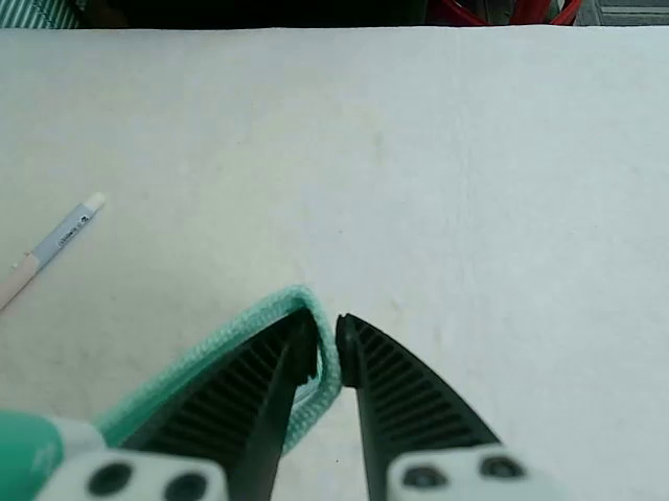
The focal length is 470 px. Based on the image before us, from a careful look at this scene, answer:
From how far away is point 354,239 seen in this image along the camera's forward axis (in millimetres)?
329

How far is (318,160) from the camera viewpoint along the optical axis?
0.35m

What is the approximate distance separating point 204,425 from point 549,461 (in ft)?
0.86

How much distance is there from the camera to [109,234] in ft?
1.10

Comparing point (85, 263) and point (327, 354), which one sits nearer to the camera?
point (327, 354)

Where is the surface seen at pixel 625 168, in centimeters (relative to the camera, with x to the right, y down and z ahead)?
(20.1, -5.9, 34.0)

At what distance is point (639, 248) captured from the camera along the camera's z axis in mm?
322

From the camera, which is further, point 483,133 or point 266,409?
point 483,133

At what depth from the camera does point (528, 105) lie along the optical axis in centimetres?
35.7

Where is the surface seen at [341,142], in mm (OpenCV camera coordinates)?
(-4, -81, 353)

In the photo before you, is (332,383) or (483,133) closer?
(332,383)

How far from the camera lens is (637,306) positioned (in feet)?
1.02

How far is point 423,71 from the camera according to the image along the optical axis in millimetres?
369

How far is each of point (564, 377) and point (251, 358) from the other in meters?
0.25

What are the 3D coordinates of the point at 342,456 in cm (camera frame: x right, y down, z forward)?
(-0.2, 12.5, 28.7)

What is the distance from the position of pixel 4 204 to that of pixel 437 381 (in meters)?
0.37

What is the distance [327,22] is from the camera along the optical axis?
1.454ft

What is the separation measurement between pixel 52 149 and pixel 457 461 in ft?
1.27

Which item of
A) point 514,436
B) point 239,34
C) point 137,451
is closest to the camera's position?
point 137,451

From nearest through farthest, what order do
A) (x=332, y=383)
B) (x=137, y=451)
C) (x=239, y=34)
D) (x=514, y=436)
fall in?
(x=137, y=451), (x=332, y=383), (x=514, y=436), (x=239, y=34)

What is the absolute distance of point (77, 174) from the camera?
352 mm

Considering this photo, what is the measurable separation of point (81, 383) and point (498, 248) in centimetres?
29.0

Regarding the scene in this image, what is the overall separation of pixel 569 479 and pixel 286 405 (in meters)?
0.24
